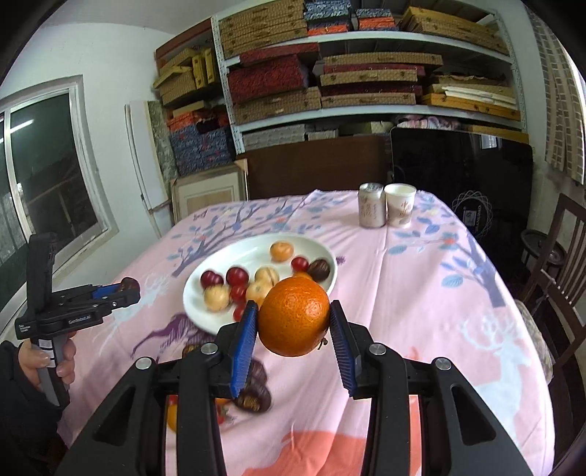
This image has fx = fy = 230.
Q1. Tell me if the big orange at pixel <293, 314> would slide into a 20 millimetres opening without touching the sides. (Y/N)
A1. N

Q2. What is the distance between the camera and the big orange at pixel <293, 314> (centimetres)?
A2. Around 10.0 centimetres

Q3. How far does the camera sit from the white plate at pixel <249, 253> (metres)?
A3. Around 0.452 metres

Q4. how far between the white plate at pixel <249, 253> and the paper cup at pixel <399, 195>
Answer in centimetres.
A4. Around 33.3 centimetres

